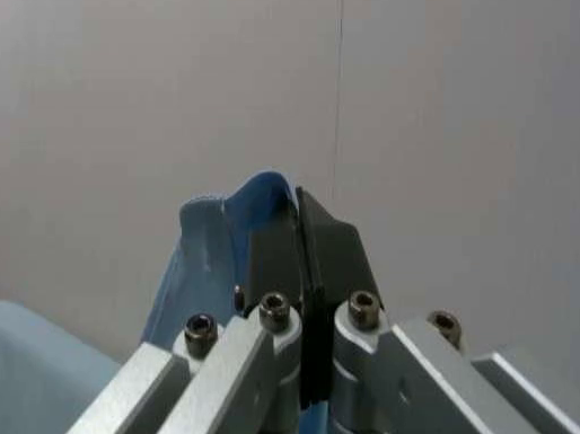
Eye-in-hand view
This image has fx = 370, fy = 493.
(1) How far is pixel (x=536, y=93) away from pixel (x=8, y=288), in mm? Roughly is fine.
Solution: 1483 mm
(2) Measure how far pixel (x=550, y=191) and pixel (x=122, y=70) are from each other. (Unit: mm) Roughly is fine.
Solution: 866 mm
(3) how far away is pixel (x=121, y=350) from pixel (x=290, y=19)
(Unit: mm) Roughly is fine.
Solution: 667 mm
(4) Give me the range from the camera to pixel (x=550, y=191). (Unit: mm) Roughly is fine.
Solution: 402 mm
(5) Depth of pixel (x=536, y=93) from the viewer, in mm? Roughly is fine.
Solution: 410 mm
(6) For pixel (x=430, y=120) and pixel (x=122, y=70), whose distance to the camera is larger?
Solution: pixel (x=122, y=70)
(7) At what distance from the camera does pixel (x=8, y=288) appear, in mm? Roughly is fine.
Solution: 1183 mm
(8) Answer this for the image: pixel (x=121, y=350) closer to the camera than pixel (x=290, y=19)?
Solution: no
